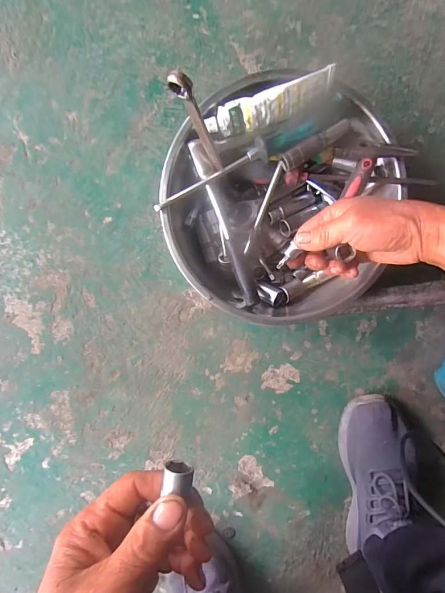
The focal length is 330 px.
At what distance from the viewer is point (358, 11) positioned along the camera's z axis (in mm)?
449

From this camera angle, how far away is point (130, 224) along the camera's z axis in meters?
0.45

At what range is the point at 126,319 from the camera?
0.46 m

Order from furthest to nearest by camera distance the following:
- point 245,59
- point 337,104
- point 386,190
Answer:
point 245,59 > point 386,190 > point 337,104

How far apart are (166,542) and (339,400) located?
38.1 cm

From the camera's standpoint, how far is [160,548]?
6.26 inches

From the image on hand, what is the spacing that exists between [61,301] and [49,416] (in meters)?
0.17

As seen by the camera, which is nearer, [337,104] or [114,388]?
[337,104]

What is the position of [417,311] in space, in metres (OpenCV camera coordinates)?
(0.274, 0.023, 0.474)

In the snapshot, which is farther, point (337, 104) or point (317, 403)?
point (317, 403)

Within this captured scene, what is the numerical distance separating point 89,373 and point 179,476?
1.079 ft

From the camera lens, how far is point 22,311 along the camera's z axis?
0.45 meters

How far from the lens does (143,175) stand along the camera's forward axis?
17.70 inches

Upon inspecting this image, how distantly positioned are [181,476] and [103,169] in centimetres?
40.2

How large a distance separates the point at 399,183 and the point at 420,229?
0.14 m

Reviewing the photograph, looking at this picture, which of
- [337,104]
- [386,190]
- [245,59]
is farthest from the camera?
[245,59]

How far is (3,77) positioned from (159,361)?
41.5 cm

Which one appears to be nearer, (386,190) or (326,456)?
(386,190)

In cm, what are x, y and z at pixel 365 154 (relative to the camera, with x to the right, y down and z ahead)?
(15.6, -15.4, 38.2)

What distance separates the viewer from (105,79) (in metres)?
0.44

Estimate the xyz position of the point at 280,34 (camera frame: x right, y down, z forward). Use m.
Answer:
(0.072, -0.327, 0.448)

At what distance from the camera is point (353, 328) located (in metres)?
0.47

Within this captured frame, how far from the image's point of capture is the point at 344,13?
448mm
